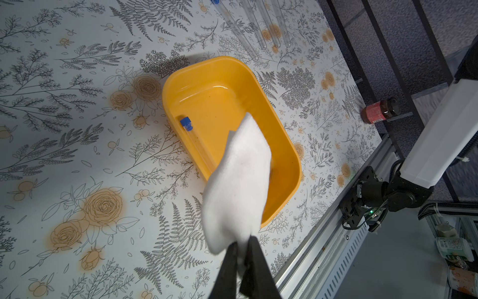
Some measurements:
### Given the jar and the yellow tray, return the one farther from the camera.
jar

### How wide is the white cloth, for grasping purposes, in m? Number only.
0.036

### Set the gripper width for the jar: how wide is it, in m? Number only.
0.055

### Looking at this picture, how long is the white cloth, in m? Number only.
0.081

